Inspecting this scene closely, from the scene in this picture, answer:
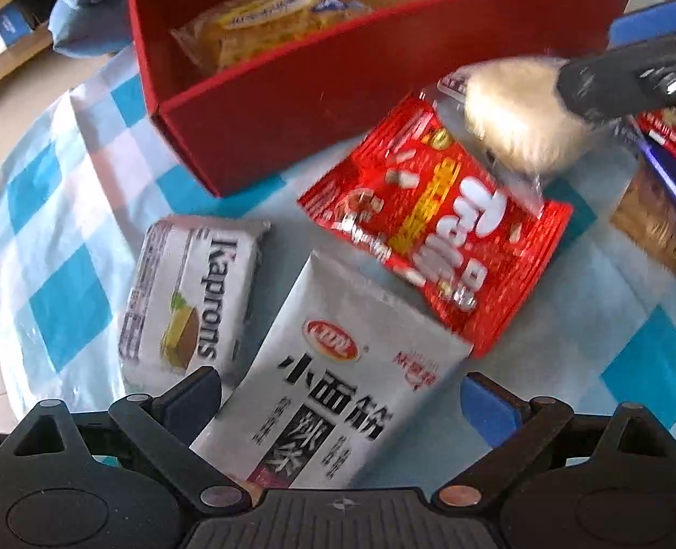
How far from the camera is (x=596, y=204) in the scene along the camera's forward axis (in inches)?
6.64

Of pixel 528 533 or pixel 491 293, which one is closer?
pixel 528 533

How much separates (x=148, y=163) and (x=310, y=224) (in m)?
0.109

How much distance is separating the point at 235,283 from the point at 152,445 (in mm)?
93

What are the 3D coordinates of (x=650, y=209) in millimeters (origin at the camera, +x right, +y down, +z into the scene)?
(158, -34, 158)

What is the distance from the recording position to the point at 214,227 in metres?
0.168

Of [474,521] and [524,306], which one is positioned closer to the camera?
[474,521]

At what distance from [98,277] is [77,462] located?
0.506ft

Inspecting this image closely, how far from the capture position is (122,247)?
0.635ft

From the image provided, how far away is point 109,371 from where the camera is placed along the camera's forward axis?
0.568 ft

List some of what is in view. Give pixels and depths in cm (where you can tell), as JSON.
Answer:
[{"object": "red box", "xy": [321, 97], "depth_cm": 15.3}, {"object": "white noodle-snack pack", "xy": [339, 394]}, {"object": "yellow pastry pack", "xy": [263, 21]}, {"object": "brown pack", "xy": [646, 220], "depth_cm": 15.8}, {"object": "red snack bag", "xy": [430, 226], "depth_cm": 15.8}, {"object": "clear-wrapped pale round cake", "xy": [517, 118]}]

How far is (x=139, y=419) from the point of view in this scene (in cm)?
8.2

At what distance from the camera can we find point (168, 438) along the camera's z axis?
2.98 inches

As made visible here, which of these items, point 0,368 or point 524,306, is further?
point 0,368

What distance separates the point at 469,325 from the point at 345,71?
0.111m

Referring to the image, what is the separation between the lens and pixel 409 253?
156mm

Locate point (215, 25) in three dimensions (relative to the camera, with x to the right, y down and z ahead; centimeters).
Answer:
(-7.4, -15.0, 20.3)

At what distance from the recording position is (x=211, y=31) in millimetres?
202
